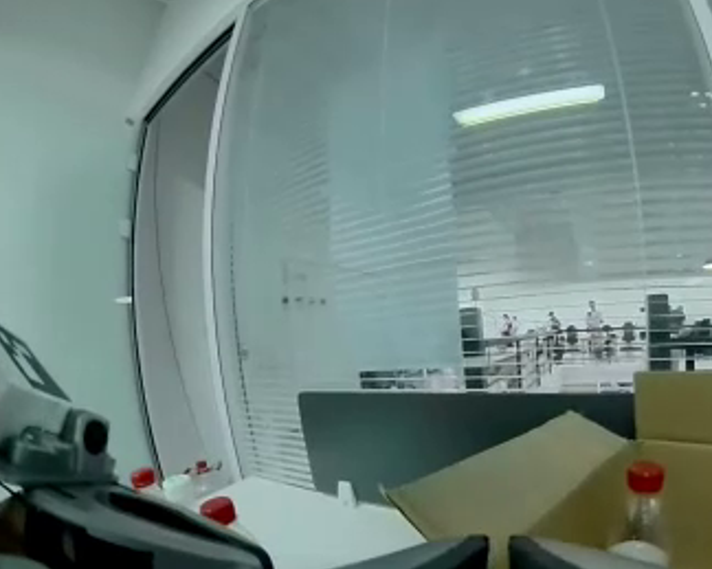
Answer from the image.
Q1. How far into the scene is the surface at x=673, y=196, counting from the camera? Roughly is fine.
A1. 36 cm

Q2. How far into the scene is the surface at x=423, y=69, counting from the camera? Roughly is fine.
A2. 69 cm

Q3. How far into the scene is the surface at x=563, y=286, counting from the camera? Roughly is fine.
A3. 47 cm

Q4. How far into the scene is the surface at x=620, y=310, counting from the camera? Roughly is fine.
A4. 40 cm

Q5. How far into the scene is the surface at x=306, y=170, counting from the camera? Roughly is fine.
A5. 88 cm

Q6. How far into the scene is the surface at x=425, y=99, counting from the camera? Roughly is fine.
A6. 68 cm

